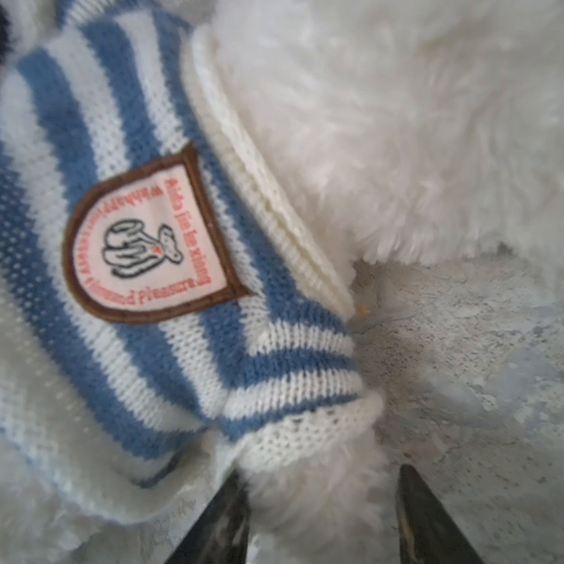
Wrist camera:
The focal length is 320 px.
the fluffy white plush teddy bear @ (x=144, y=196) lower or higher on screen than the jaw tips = higher
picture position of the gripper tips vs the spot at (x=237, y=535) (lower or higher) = higher
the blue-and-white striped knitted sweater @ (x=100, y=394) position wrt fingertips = left 0.052 m / up 0.034 m / back 0.001 m
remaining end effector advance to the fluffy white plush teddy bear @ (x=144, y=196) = 0.013 m
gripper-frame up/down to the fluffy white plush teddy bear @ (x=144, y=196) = up 0.075 m
